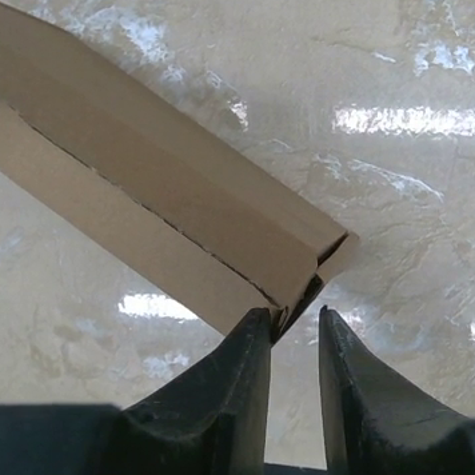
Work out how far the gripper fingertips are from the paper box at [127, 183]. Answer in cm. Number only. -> 6.9
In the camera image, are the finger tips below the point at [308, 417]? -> no
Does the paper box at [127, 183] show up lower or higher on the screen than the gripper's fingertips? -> higher
